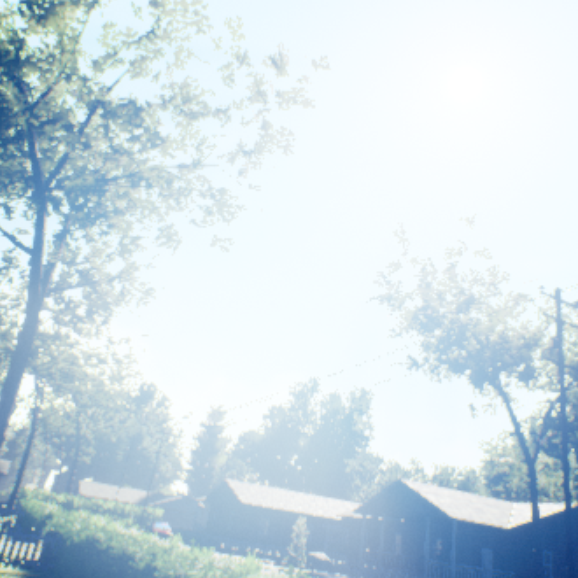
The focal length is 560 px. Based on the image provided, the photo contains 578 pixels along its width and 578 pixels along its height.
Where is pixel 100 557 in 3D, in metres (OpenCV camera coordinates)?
(-4.07, 5.89, 12.95)

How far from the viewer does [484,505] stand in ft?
125

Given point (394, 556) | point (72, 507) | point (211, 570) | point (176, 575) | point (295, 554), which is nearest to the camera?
point (211, 570)

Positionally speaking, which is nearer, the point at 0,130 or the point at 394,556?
the point at 0,130

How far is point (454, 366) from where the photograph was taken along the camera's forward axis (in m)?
31.7

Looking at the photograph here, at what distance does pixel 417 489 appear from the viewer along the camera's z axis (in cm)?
3686

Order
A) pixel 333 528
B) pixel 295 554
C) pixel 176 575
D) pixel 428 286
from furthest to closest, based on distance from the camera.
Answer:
pixel 333 528, pixel 295 554, pixel 428 286, pixel 176 575

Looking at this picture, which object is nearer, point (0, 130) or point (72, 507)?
point (0, 130)

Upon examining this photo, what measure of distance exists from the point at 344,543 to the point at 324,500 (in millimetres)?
8866

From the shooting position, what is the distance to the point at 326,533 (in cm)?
5599

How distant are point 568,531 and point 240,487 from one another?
154 ft

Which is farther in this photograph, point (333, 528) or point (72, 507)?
point (72, 507)

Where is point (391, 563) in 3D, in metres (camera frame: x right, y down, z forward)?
(7.82, 20.24, 42.04)

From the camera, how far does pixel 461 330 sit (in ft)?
110

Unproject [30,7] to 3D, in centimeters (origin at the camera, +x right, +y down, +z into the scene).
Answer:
(-865, -956, 1925)

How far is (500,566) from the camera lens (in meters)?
35.6

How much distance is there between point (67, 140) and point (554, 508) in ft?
120

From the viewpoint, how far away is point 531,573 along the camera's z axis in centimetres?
3478

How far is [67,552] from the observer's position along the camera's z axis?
17.9 meters

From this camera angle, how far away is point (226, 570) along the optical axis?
296 inches

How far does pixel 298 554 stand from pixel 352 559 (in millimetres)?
10342

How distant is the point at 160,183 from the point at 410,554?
36.3 metres

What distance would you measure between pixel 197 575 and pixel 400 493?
34.1 metres
